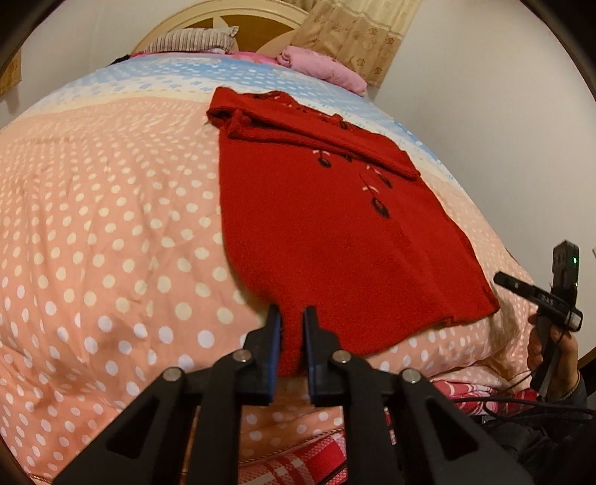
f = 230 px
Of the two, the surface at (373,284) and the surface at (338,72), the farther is the surface at (338,72).
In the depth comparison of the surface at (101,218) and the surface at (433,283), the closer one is the surface at (101,218).
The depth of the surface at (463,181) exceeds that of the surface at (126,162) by 98.1 cm.
